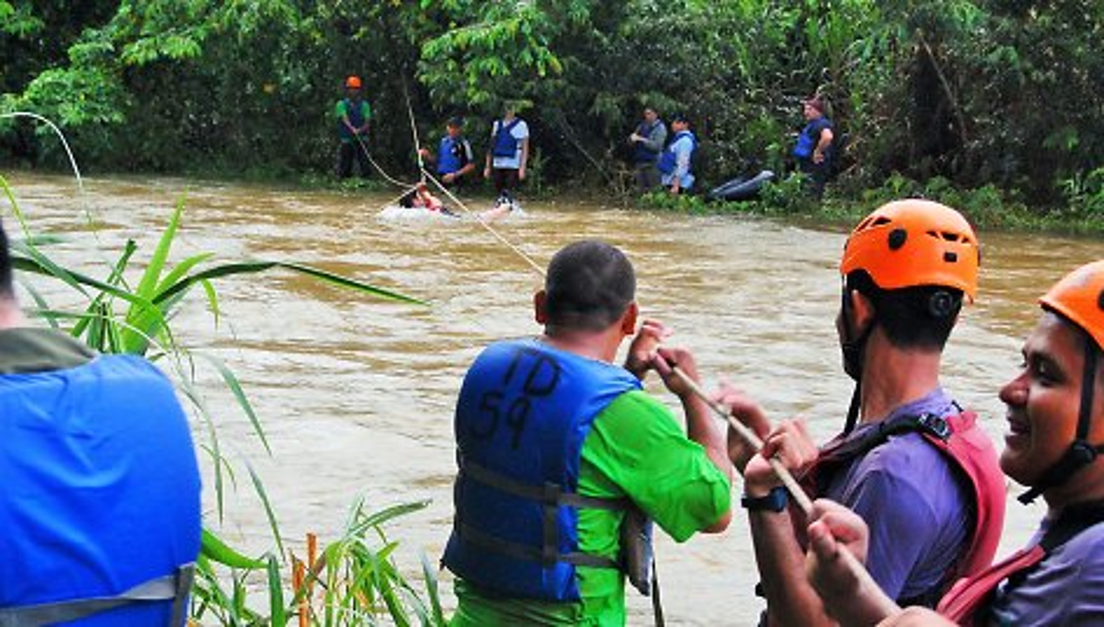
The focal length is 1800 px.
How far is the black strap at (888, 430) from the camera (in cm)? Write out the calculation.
Endpoints: (820, 452), (947, 422)
Physical size ≈ 22.0 cm
Size in pixels = √((947 - 820)² + (452 - 422)²) = 130 px
Distance from the camera = focal length × physical size / size in pixels = 1800 × 22.0 / 130 = 304.6 cm
